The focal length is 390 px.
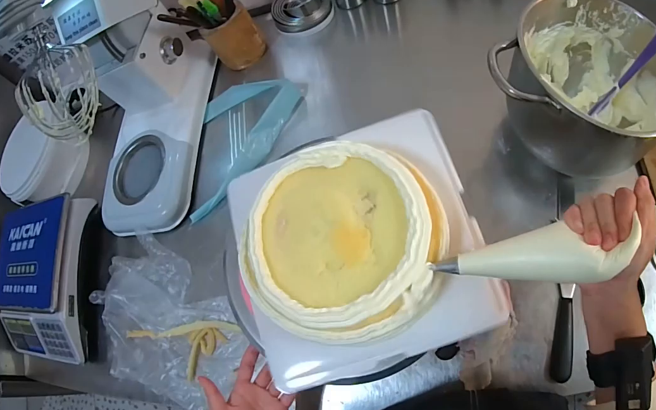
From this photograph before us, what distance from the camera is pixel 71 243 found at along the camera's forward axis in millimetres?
633

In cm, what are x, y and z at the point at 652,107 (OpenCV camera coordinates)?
(44.0, -15.5, 39.2)

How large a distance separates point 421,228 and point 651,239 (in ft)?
0.678

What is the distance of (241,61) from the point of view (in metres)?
0.717

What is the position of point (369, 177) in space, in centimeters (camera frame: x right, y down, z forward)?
(4.0, -2.7, 37.8)

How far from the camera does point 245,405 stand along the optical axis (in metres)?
0.414

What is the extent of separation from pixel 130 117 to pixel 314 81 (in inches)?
18.87

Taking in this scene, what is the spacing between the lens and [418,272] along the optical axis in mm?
328

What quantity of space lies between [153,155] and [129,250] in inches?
9.76

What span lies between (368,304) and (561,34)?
48.0 cm

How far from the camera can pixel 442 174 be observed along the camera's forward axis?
1.387 ft

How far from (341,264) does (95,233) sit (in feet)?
2.030

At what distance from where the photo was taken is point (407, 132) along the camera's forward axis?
0.449m

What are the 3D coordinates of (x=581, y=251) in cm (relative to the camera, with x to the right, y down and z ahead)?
(19.9, 3.3, 26.0)

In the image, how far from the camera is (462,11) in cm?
75.9

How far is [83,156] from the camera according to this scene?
774mm

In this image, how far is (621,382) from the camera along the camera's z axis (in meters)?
0.226

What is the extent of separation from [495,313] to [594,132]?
0.860 ft
